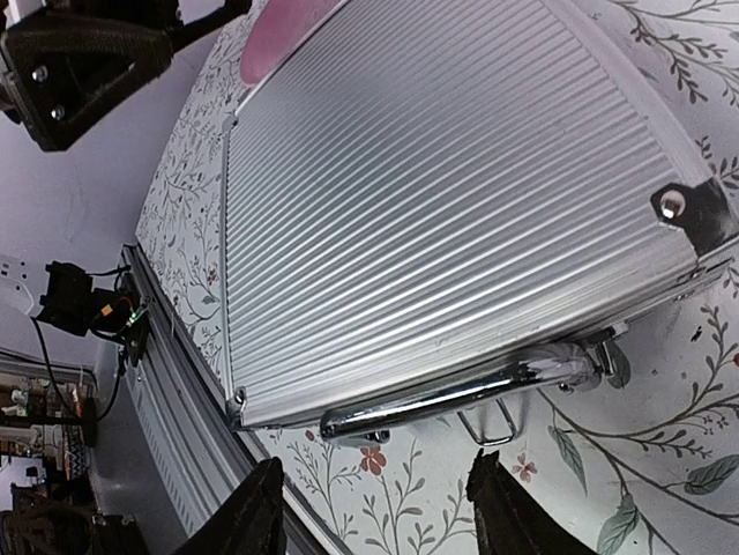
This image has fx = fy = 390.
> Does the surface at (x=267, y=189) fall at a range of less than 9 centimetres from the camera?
no
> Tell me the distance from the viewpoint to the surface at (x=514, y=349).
It's roughly 9.6 centimetres from the lens.
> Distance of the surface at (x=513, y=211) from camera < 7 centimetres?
no
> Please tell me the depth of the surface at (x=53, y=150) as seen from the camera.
14.0 centimetres or so.
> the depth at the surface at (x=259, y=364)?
Around 16.1 centimetres.
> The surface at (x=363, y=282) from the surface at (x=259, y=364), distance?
About 6.4 centimetres, straight-line.
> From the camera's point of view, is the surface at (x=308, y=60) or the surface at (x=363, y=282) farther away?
I'd go with the surface at (x=308, y=60).
